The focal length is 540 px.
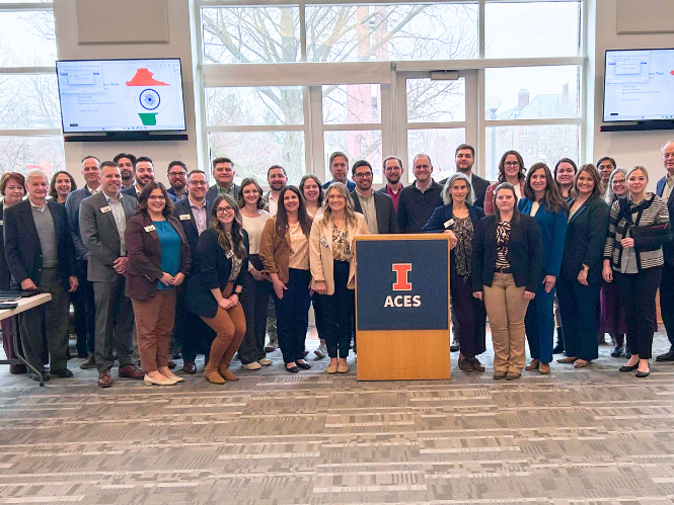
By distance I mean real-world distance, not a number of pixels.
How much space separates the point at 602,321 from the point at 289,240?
2977mm

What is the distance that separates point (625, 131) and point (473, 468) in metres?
5.70

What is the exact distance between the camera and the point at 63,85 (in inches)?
256

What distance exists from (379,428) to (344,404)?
49cm

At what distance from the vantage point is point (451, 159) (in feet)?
24.0

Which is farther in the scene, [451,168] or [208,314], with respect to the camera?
[451,168]

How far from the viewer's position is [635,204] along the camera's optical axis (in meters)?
4.22

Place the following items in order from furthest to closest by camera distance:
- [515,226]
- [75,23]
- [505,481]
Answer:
1. [75,23]
2. [515,226]
3. [505,481]

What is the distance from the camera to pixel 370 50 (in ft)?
23.2

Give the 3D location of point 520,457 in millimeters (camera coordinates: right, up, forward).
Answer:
(985, -1104, 2868)

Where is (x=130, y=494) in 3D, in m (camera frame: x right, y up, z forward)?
(-1.02, -1.19, 2.64)

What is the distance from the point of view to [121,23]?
660 centimetres

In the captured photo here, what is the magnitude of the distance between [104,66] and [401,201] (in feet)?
13.7

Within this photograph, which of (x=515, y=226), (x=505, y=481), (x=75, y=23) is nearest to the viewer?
(x=505, y=481)

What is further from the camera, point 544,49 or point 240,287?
point 544,49

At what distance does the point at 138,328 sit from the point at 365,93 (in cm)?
441

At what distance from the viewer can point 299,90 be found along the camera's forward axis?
7137 millimetres

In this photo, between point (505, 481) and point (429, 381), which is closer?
point (505, 481)

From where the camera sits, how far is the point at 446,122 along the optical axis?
283 inches

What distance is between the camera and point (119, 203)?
4455mm

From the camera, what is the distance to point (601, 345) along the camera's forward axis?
520 cm

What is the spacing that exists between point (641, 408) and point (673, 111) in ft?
15.6

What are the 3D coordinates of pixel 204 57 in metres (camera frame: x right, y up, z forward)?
(-1.75, 2.58, 7.08)
